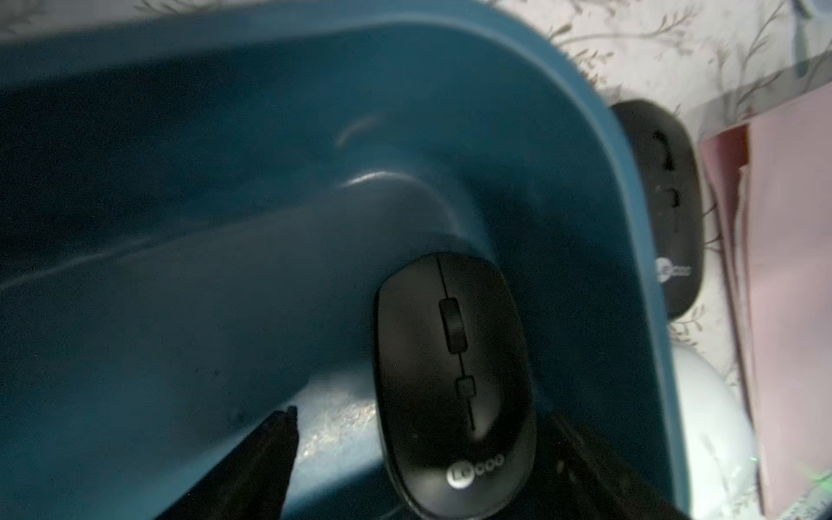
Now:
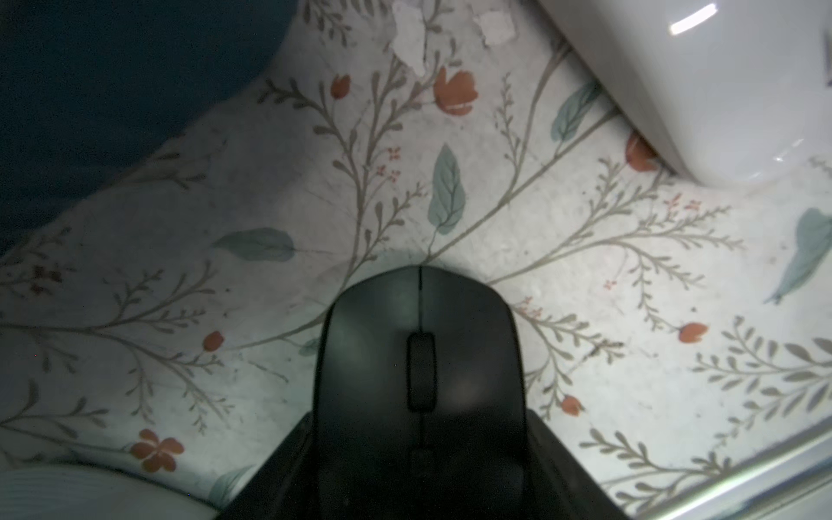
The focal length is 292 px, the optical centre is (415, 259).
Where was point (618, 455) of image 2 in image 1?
out of view
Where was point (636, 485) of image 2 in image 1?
out of view
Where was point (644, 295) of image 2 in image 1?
out of view
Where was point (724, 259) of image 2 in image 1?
out of view
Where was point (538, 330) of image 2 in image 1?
out of view
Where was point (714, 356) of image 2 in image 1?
out of view
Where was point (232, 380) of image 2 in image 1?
out of view
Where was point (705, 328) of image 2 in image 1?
out of view
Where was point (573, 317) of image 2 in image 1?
out of view
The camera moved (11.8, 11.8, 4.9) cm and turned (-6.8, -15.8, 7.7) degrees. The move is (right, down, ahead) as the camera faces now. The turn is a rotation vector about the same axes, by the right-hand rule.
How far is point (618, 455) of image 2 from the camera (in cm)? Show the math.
Match in image 1: out of view, so can't triangulate
Estimated depth ≈ 10.2 cm
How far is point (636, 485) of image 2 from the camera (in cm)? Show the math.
Match in image 1: out of view, so can't triangulate
Estimated depth ≈ 10.4 cm
